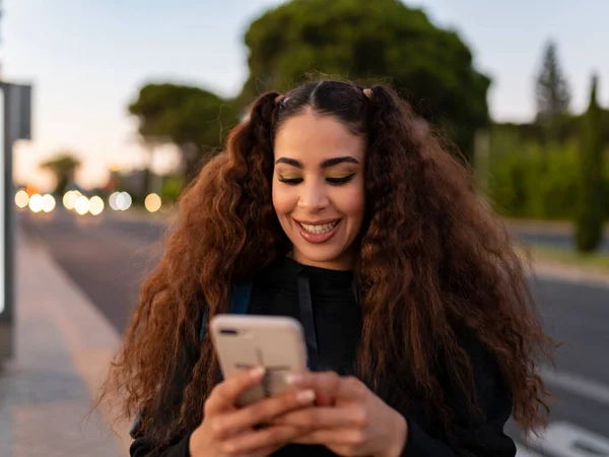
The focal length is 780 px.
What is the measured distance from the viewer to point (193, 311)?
1776mm

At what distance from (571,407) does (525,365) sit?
414 cm

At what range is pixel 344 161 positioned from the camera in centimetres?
169

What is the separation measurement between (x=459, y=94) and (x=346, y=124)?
28.5 m

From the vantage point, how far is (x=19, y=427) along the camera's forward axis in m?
4.51

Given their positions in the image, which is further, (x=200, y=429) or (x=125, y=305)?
(x=125, y=305)

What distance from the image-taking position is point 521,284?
2.05 m

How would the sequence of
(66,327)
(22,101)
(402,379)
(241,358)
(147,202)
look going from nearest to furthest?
1. (241,358)
2. (402,379)
3. (22,101)
4. (66,327)
5. (147,202)

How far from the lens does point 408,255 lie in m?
1.78

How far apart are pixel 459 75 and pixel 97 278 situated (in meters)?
20.1

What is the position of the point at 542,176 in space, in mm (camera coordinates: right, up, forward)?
(10543, 2315, 34594)

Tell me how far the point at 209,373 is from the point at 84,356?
539 centimetres

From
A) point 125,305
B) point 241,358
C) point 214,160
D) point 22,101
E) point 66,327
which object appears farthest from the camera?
point 125,305

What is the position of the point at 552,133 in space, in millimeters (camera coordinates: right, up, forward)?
(18489, 7071, 58188)

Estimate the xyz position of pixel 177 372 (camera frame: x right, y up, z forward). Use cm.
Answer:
(-28, -31, 171)

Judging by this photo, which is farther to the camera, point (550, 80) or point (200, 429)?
point (550, 80)

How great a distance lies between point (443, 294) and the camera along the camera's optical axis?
5.85 feet

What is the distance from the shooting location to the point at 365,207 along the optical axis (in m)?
1.80

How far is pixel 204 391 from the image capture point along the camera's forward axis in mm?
1664

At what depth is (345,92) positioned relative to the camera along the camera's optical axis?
5.81 feet

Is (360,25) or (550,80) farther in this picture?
(550,80)

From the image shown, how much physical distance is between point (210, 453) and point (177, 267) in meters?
0.60

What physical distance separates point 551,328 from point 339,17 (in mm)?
21272
